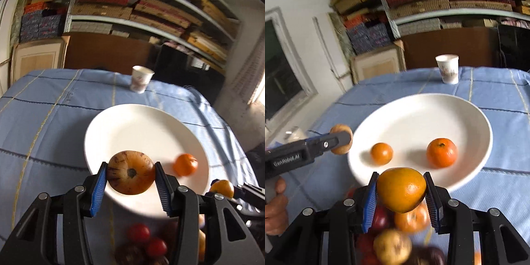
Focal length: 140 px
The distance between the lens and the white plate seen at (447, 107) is 30 cm.
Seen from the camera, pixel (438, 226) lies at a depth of 6 cm.
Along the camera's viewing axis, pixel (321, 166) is 31 cm out.
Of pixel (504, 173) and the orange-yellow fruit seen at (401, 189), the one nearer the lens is the orange-yellow fruit seen at (401, 189).
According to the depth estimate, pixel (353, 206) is 7 cm from the camera.
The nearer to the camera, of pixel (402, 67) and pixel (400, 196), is pixel (400, 196).
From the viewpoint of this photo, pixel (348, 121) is 43 cm away.
